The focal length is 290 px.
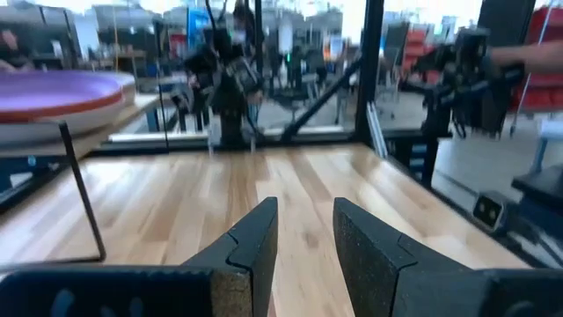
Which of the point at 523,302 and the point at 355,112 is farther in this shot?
the point at 355,112

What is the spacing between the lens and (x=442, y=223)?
434mm

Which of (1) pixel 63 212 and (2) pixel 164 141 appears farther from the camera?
(2) pixel 164 141

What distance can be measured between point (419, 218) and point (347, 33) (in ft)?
12.34

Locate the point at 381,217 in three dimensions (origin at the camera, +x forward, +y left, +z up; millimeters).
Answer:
(452, -156, -89)

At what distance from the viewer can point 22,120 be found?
284 millimetres

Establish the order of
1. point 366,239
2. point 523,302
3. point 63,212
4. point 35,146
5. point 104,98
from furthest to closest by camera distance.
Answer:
point 63,212 → point 104,98 → point 35,146 → point 366,239 → point 523,302

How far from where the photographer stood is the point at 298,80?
3.23 m

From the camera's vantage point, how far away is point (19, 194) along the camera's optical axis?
49.9 centimetres

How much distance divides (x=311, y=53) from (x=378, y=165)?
3.04 meters

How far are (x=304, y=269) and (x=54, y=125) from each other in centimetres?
31.0

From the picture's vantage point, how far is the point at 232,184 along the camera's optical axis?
0.56 meters

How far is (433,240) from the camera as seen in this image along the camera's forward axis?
0.40 m

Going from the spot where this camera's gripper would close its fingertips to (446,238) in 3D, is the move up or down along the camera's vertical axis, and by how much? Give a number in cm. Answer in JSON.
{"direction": "down", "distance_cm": 9.0}

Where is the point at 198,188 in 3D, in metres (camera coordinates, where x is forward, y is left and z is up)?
(0.542, 0.162, -0.053)

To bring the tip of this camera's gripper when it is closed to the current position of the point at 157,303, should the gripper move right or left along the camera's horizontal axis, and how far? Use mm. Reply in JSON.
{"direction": "left", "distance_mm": 26}

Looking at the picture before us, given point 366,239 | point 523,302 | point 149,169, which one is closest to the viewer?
point 523,302

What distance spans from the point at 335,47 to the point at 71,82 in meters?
3.69

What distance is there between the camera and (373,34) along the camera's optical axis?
2.348 ft

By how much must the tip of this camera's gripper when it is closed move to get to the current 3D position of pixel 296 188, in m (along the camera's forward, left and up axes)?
(0.432, -0.014, -0.034)

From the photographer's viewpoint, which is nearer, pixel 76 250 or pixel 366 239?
pixel 366 239

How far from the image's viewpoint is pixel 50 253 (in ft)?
1.21

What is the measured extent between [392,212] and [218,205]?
0.950 feet

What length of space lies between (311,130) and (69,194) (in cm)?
58.9

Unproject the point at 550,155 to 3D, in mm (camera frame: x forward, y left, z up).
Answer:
(1851, -1754, 37)

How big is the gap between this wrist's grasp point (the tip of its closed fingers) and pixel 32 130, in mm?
314

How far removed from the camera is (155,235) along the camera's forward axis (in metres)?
0.41
